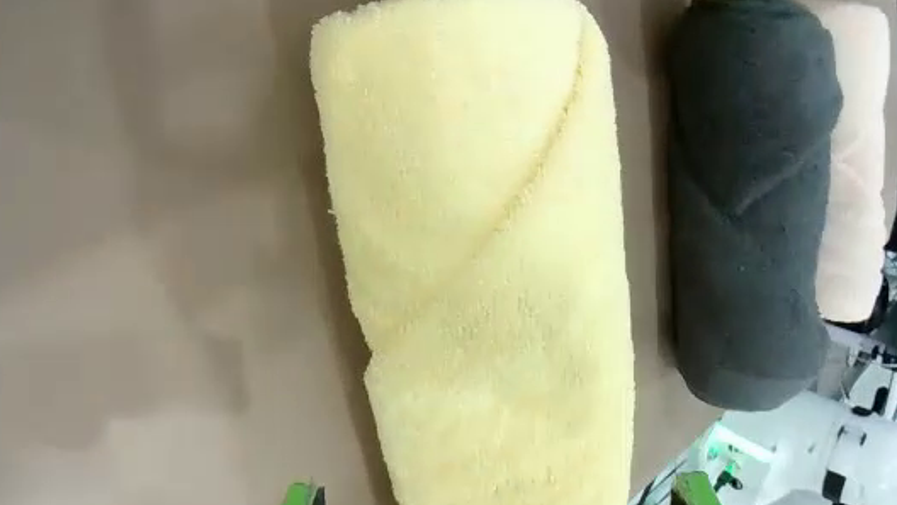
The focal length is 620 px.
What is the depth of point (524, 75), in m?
0.127
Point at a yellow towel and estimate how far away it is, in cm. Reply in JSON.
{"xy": [483, 296], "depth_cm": 14.2}
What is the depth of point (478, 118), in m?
0.126
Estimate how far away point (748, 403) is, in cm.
29.6
